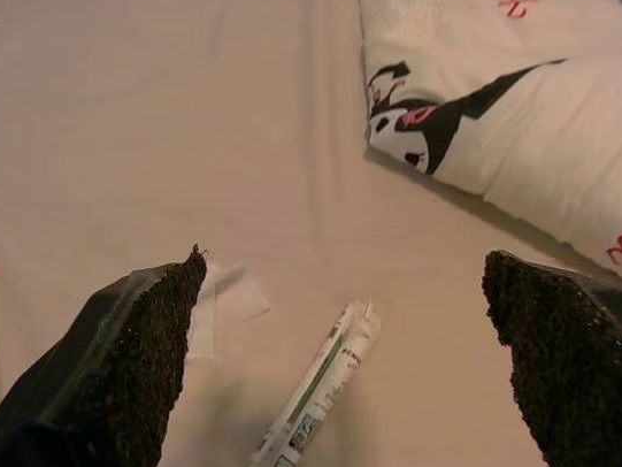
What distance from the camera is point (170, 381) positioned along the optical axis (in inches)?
3.46

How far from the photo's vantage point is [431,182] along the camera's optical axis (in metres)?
0.420

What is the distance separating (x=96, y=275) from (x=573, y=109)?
0.382m

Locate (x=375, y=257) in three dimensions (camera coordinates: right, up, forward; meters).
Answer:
(0.052, -0.020, 0.381)

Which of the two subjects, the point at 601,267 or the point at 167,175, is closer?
the point at 601,267

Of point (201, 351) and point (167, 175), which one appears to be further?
point (167, 175)

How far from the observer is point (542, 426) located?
0.084 metres

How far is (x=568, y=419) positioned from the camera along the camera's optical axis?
0.076 metres

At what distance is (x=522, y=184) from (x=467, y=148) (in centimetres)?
4.8

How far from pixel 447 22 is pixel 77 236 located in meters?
0.413

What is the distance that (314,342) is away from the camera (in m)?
0.342

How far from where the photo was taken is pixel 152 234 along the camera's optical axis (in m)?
0.399

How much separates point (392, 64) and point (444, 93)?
75 millimetres

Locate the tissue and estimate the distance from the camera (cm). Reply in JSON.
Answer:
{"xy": [223, 297], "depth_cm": 35.8}

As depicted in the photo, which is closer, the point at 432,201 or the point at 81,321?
the point at 81,321

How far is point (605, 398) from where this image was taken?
0.068 meters

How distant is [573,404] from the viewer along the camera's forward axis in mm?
75

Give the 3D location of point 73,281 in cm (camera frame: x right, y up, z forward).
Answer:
(-19.6, -3.9, 37.3)
